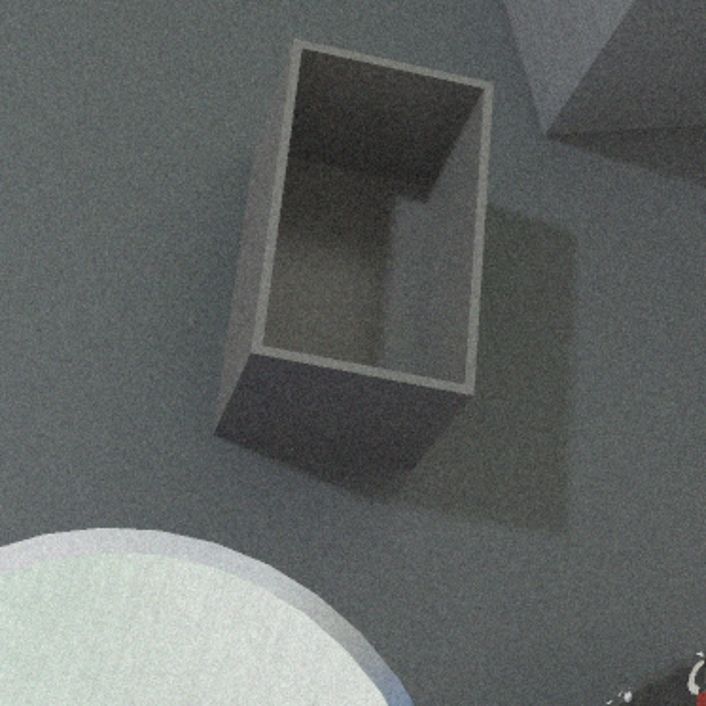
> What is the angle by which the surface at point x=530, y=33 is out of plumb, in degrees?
0
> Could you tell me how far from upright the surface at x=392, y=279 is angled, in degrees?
90
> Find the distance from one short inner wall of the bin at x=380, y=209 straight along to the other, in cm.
6.2
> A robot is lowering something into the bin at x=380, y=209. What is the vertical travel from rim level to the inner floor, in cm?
3.8
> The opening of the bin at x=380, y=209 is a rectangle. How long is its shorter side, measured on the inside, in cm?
3.6
